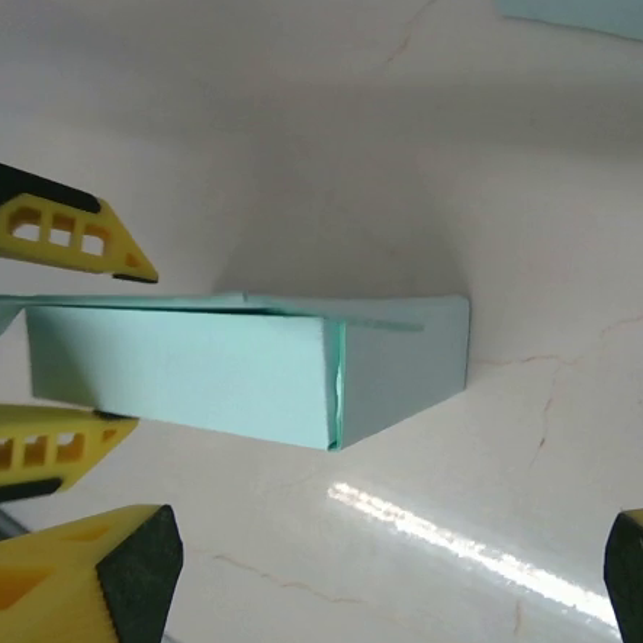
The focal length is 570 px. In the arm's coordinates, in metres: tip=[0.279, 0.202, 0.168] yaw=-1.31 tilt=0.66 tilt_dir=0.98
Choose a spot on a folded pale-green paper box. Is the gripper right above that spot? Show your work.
Folded pale-green paper box: at (256, 375)
Spot straight below the gripper: (564, 420)
Offset right in the image ~ -0.071 m
Offset up in the image ~ 0.021 m
Image right, in the arm's axes = (cos(yaw), sin(yaw)) = (cos(-1.31), sin(-1.31)) = (0.258, -0.966)
Image up, in the arm's axes = (-sin(yaw), cos(yaw)) = (0.966, 0.258)
Move = offset right * image right + offset up * image up = -0.071 * (0.258, -0.966) + 0.021 * (0.966, 0.258) = (0.002, 0.074) m
New position = tip + move = (0.279, 0.202) + (0.002, 0.074) = (0.281, 0.276) m
Distance to move = sqrt(0.002**2 + 0.074**2) = 0.074 m
Lined up (within 0.02 m)? 0.074 >= 0.02, so no
